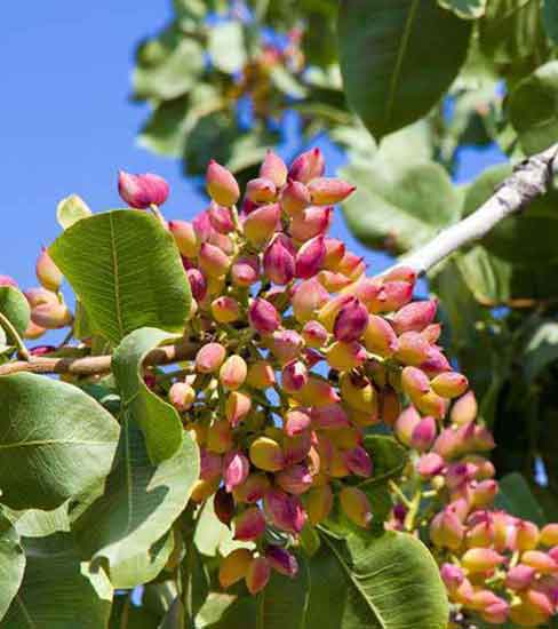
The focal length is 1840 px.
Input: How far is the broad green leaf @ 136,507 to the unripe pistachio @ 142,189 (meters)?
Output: 0.154 meters.
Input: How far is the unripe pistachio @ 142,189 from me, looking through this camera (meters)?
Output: 0.792 meters.
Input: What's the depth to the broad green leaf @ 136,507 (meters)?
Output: 0.705 meters.
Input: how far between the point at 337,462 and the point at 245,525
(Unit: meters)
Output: 0.048 meters.
